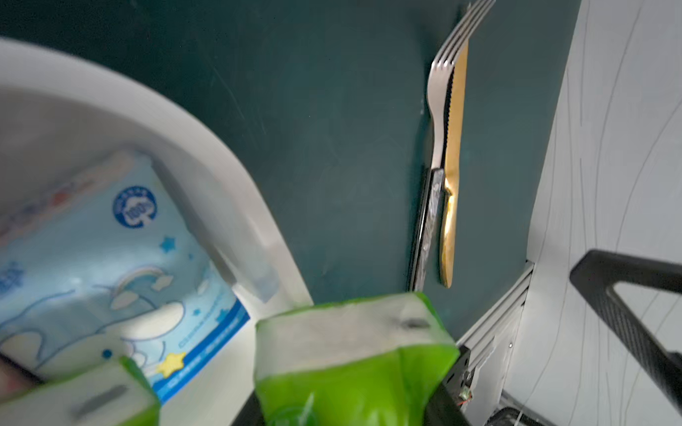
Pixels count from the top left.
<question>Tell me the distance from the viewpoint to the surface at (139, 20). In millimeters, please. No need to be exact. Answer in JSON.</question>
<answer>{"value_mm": 104}</answer>
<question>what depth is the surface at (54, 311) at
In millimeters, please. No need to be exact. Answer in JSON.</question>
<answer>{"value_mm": 87}</answer>
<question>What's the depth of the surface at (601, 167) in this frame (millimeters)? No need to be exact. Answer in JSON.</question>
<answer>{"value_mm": 383}</answer>
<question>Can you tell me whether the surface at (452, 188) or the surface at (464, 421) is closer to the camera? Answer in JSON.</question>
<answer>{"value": "surface at (464, 421)"}</answer>
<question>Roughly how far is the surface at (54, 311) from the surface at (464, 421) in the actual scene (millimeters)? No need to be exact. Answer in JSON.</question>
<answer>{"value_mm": 103}</answer>
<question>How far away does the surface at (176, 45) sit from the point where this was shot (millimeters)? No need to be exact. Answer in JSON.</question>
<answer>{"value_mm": 112}</answer>
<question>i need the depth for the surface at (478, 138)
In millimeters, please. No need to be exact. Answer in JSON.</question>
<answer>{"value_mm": 269}</answer>
